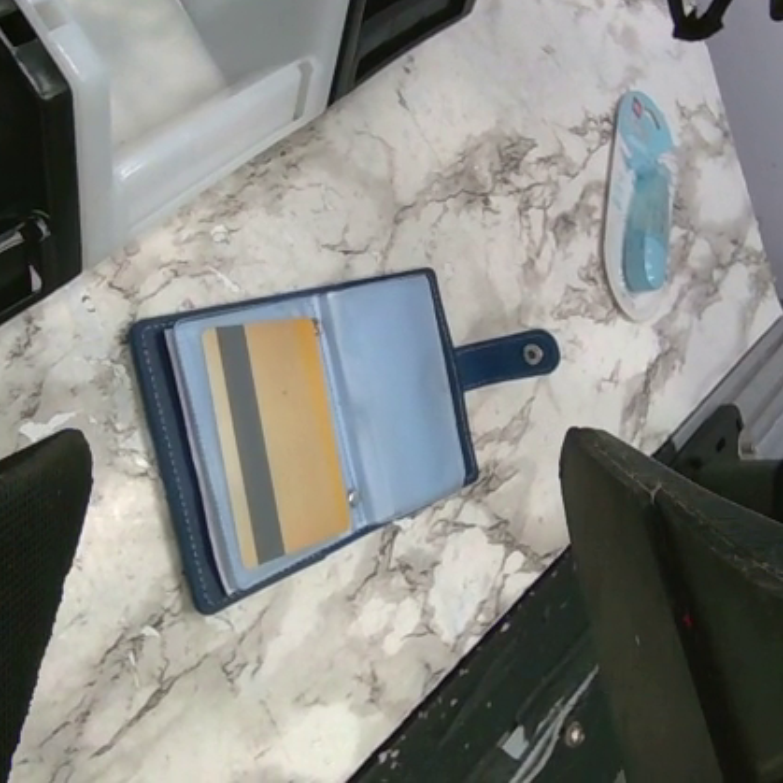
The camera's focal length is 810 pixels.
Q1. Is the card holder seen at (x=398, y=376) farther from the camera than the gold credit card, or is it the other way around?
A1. card holder

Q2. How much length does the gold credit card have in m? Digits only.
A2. 0.08

